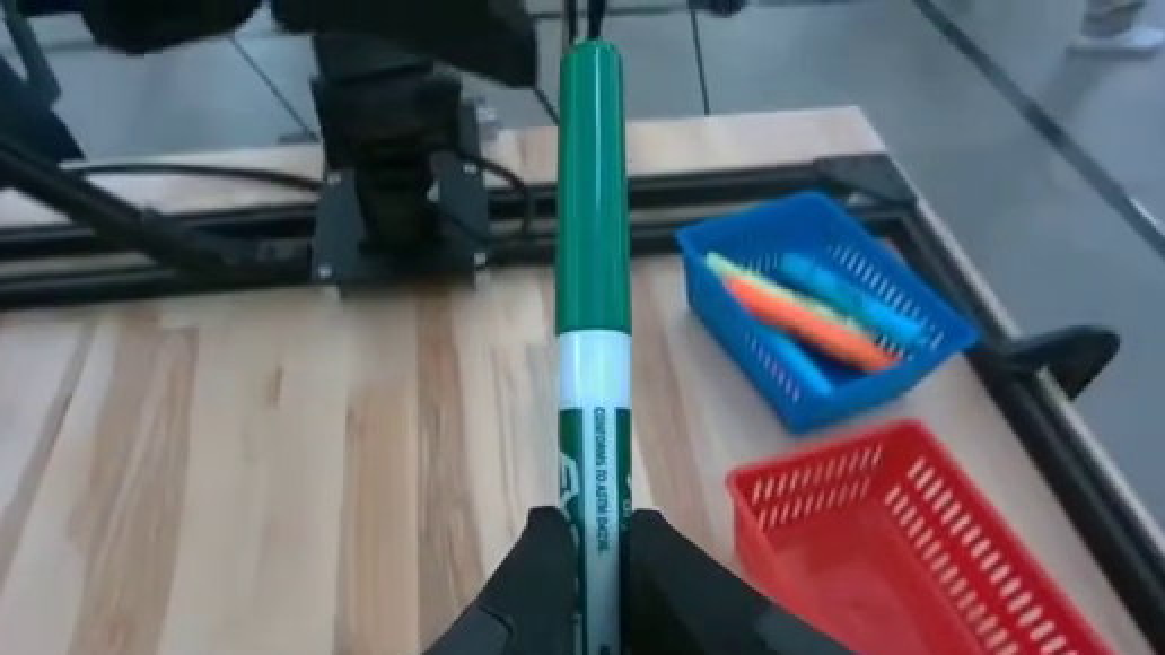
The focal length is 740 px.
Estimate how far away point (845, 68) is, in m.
2.393
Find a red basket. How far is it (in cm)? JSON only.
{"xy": [877, 545], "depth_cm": 39.1}
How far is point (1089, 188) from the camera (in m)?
2.001
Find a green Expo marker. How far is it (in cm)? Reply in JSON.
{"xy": [592, 283], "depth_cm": 10.8}
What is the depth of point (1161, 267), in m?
1.804
